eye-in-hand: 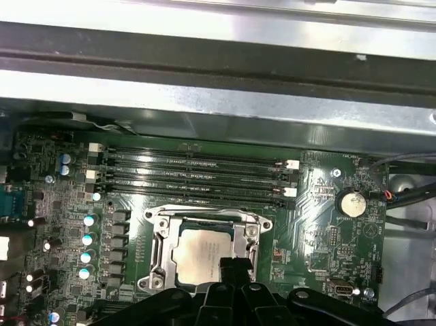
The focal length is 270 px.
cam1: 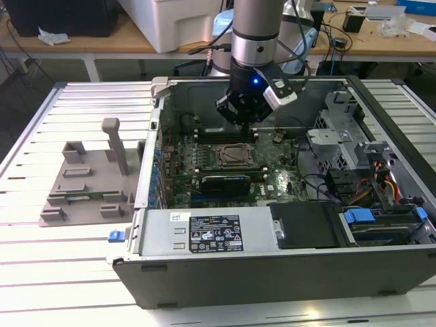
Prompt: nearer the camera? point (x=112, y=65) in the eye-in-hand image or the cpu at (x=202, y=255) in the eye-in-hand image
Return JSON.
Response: {"estimate": "point (x=112, y=65) in the eye-in-hand image"}

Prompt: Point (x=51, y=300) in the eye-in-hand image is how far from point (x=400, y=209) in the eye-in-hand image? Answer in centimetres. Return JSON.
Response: {"estimate_cm": 30.6}

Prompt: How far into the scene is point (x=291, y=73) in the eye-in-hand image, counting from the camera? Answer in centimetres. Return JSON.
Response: {"estimate_cm": 6.7}

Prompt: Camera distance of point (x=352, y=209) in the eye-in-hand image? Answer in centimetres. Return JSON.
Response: {"estimate_cm": 21.3}

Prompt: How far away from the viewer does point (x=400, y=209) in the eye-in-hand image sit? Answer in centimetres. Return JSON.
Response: {"estimate_cm": 23.6}

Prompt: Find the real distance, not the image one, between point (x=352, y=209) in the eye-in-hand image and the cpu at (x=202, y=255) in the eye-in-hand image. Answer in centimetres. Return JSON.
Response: {"estimate_cm": 12.4}

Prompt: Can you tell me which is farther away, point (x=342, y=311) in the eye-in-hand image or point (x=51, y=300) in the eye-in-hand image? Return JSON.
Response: {"estimate": "point (x=51, y=300) in the eye-in-hand image"}

